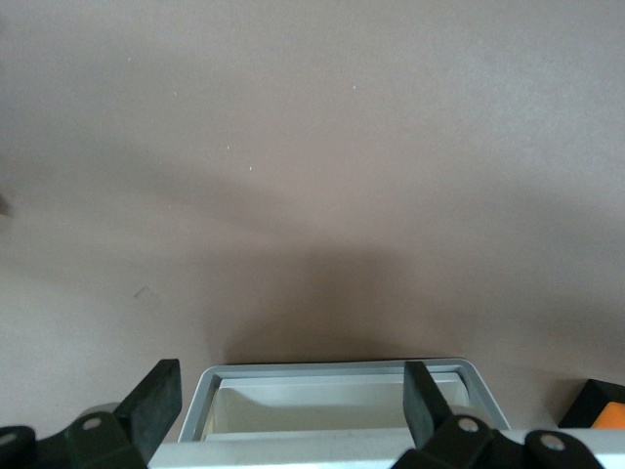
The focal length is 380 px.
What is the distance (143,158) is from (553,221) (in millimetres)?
370

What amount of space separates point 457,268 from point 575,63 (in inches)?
7.51

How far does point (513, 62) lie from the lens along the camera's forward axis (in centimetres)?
29.2

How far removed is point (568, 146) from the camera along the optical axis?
12.40 inches

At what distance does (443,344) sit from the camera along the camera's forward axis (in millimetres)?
396

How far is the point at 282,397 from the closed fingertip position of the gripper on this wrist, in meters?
0.258

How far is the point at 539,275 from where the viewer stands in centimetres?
36.2

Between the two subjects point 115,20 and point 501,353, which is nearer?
point 115,20

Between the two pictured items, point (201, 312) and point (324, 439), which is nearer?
point (324, 439)

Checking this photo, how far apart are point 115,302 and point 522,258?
40.5cm

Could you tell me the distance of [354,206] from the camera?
0.341 meters

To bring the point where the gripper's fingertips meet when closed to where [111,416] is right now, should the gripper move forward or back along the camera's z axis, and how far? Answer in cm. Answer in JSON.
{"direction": "back", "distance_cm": 5.6}

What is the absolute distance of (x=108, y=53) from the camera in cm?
29.7

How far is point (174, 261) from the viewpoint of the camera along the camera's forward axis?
36.7 centimetres

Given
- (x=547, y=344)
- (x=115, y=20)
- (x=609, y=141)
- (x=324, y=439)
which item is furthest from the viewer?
(x=547, y=344)

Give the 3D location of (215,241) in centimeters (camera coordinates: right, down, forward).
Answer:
(-9.5, 0.3, 35.7)

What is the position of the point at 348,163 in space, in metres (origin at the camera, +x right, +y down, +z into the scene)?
(0.028, -0.065, 0.326)

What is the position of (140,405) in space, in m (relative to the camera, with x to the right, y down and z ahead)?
(-0.054, 0.052, 0.116)

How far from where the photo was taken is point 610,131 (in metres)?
0.310

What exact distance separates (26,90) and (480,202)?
1.302ft

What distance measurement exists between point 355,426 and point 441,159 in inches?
11.57

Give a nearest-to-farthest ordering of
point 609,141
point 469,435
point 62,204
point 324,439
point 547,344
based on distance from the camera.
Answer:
point 469,435 → point 324,439 → point 609,141 → point 62,204 → point 547,344

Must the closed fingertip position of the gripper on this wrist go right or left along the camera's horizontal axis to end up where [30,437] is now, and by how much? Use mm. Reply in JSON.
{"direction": "left", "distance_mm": 65}

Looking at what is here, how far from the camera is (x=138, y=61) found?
29.9cm

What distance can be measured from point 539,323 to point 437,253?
0.138 meters

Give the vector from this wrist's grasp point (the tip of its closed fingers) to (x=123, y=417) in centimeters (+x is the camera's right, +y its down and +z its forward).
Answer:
(-4.8, -0.8, -5.1)
